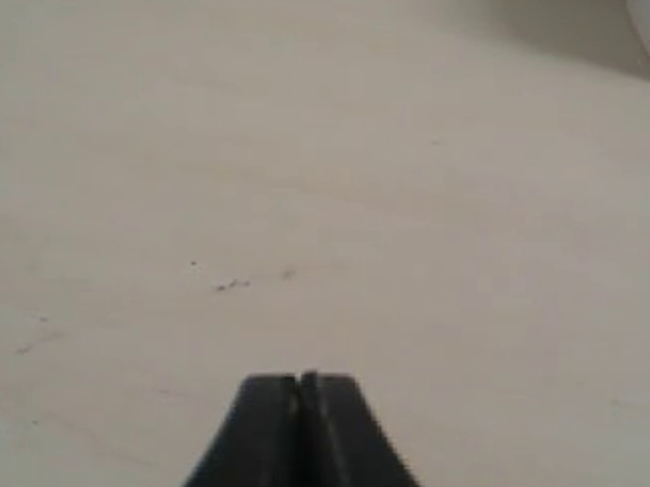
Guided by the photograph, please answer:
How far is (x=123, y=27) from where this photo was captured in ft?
1.679

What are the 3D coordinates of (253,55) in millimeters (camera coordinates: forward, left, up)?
(513, 37, 99)

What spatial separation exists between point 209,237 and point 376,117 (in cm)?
13.1

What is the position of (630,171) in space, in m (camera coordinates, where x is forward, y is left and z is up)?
(0.489, -0.150, 0.036)

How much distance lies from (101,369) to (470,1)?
37.4cm

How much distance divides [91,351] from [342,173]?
154mm

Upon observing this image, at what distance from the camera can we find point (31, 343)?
0.338 meters

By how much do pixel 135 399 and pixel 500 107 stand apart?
27.2 cm

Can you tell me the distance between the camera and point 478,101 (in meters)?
0.517

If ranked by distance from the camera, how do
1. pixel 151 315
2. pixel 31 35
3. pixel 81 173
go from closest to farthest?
pixel 151 315, pixel 81 173, pixel 31 35

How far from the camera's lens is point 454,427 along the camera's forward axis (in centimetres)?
34.3

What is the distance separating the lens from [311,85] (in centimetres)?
50.1

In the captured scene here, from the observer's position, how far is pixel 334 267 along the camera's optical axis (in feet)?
1.301

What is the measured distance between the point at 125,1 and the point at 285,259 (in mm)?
220

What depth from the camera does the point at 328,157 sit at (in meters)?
0.454

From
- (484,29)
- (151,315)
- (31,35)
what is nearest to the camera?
(151,315)

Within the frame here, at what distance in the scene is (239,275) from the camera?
382 mm

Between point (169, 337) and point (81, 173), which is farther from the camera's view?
point (81, 173)

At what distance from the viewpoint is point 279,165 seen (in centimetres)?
44.3

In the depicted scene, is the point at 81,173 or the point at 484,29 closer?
the point at 81,173

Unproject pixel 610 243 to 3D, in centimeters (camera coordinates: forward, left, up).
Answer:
(44.0, -12.6, 0.0)

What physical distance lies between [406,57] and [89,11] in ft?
0.569
